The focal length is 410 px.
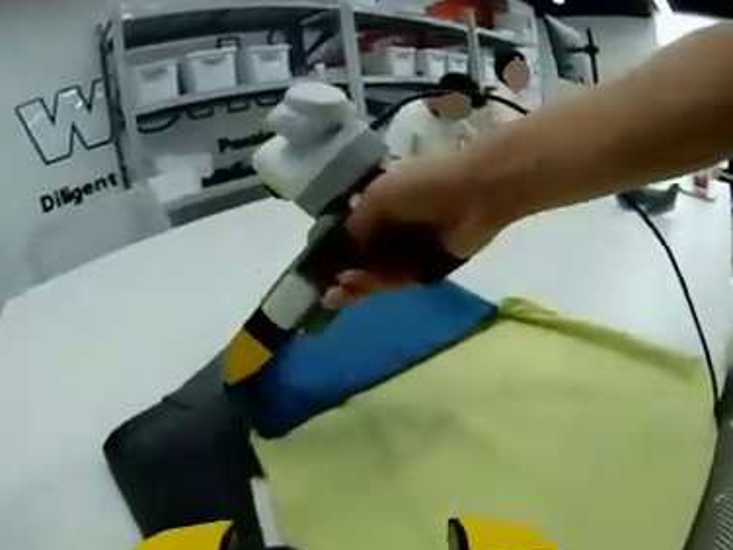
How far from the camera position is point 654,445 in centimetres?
22.1

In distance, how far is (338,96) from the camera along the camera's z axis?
0.236m

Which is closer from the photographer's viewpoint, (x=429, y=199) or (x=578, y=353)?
(x=429, y=199)

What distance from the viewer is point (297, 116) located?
9.18 inches

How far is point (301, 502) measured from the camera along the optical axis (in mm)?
217

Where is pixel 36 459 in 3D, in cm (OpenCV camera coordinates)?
(-30.3, 15.4, 25.9)

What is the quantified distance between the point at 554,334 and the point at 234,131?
289.6 centimetres

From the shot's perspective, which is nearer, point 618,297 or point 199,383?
point 199,383

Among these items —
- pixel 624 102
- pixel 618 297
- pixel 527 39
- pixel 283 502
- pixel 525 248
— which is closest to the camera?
pixel 624 102

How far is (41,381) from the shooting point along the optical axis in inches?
15.12

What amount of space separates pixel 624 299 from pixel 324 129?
39.2 cm

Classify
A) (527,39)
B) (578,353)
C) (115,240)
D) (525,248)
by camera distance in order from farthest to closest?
(527,39), (115,240), (525,248), (578,353)

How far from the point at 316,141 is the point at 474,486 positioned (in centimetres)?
22.7

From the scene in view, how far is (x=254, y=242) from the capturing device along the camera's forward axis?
2.565 ft

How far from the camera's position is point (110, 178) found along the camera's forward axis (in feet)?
7.376

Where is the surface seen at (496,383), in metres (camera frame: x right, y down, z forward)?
(0.104, 0.084, 0.311)

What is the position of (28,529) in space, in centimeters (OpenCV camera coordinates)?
(-25.5, 17.8, 18.6)

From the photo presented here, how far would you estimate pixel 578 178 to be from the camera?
204 mm

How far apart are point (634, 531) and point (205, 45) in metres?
3.199

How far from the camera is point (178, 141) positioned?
2511 mm

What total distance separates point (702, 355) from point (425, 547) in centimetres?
33.2

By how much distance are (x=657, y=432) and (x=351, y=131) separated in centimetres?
29.4

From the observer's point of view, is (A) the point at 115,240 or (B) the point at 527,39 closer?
(A) the point at 115,240
